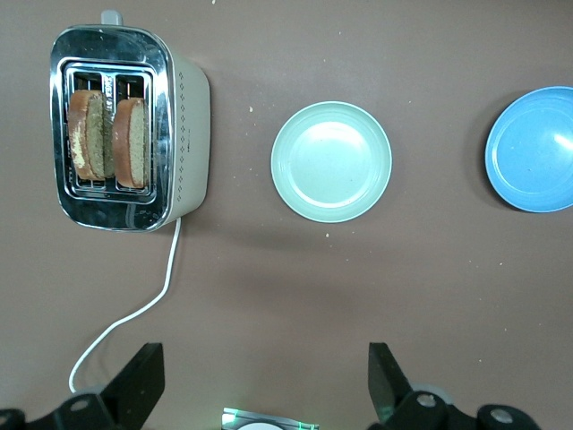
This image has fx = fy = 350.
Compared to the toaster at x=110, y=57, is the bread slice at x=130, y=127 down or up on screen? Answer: down
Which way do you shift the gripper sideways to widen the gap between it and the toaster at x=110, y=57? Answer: right
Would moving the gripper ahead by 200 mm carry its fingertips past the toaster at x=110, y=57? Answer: no
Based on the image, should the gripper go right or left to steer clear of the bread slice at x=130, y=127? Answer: right
